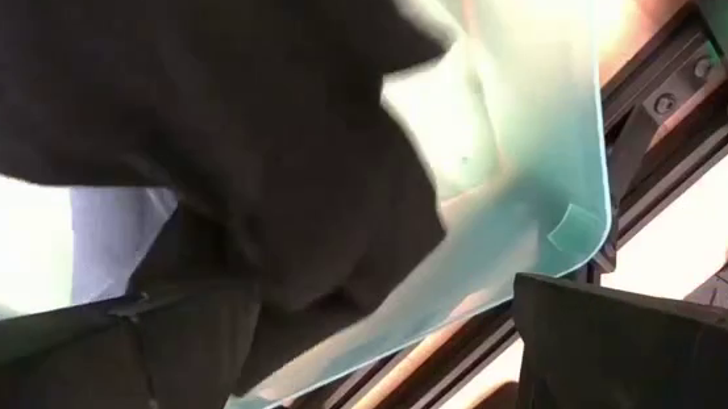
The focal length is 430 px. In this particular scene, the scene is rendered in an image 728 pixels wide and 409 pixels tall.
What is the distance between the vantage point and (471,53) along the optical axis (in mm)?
187

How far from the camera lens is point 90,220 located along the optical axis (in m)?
0.153

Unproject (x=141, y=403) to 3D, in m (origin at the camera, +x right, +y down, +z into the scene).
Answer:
(-0.033, 0.030, 0.061)

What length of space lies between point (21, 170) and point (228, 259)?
56 mm

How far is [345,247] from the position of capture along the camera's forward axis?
0.466ft

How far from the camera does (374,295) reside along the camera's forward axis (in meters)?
0.162

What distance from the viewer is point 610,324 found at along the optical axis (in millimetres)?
70

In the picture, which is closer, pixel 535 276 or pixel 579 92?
pixel 535 276

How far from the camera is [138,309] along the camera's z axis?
66mm

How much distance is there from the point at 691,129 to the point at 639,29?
0.058 metres

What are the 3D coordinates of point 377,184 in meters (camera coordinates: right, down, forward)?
(0.004, -0.007, 0.147)

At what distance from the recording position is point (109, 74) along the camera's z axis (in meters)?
0.099

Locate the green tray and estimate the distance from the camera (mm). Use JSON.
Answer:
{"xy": [544, 203], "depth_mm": 190}

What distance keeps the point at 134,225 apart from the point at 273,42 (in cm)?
8.9

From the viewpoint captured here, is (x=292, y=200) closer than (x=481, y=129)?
Yes

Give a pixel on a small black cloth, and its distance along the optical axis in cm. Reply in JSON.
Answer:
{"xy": [254, 149], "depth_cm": 12.1}

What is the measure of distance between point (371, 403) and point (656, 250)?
8.06 inches

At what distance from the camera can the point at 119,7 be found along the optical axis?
9.6cm

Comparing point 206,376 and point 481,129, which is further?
point 481,129
